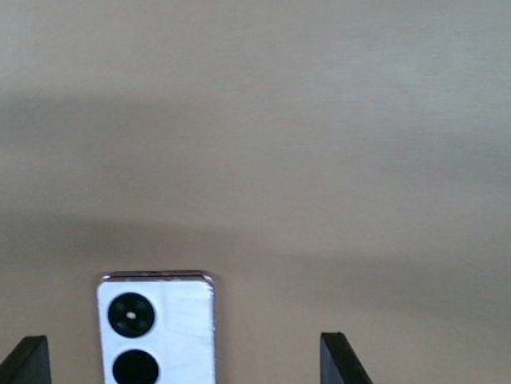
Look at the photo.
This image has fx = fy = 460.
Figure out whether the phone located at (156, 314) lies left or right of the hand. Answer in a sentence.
To reach the phone located at (156, 314), the hand has to go left.
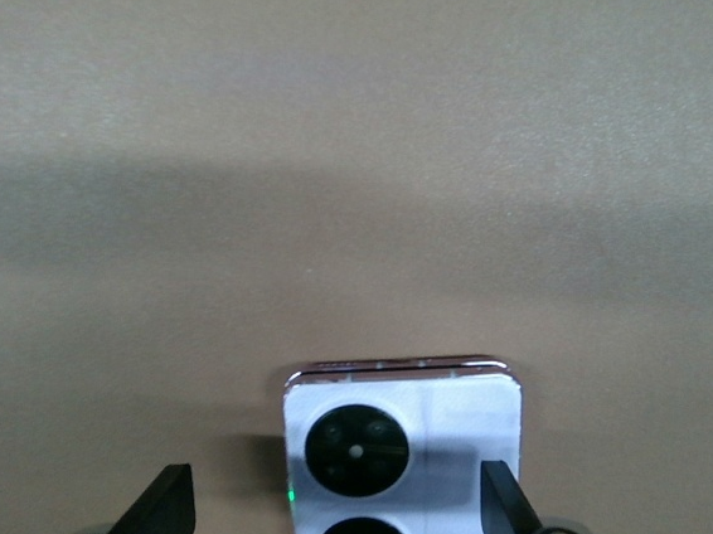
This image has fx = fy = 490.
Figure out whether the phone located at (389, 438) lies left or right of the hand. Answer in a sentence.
To reach the phone located at (389, 438), the hand has to go right.
